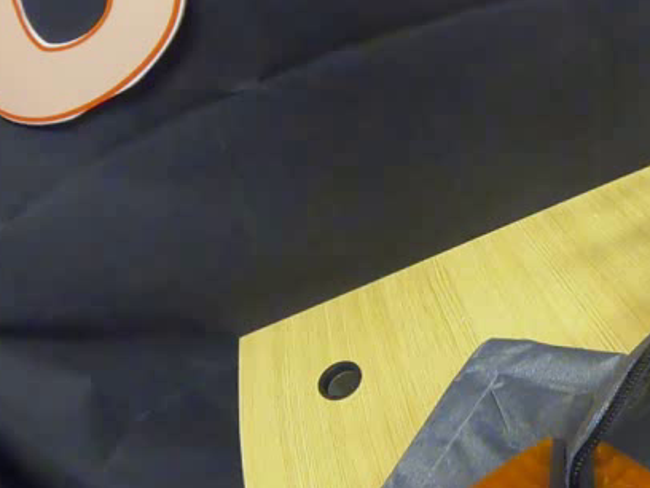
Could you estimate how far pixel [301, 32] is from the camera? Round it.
0.45 m.

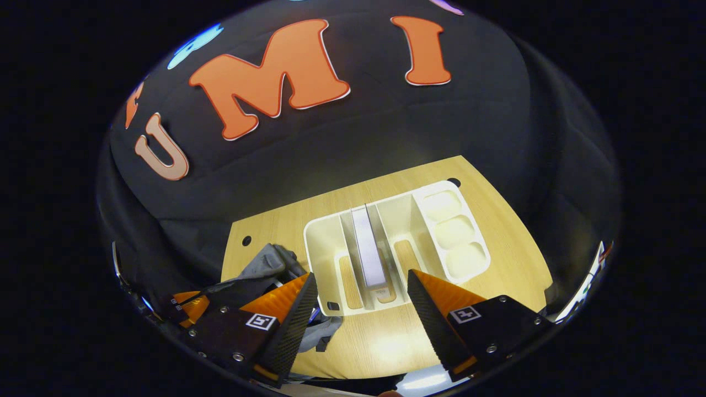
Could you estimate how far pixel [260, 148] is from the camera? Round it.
0.43 m.

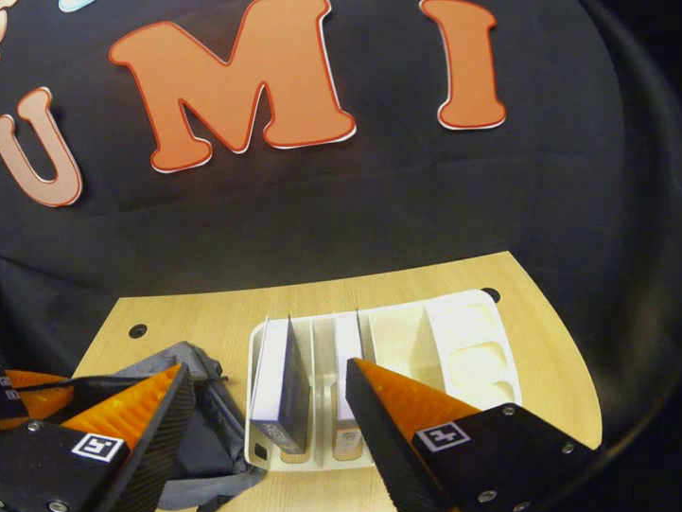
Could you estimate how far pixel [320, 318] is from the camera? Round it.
0.40 m.

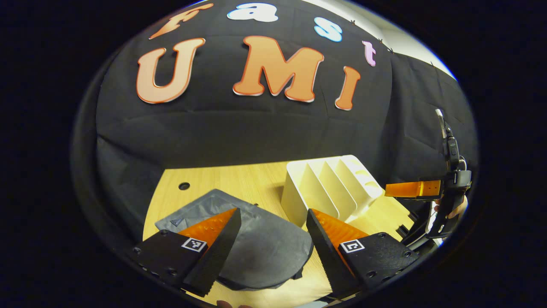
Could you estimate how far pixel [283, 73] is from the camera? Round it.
0.47 m.

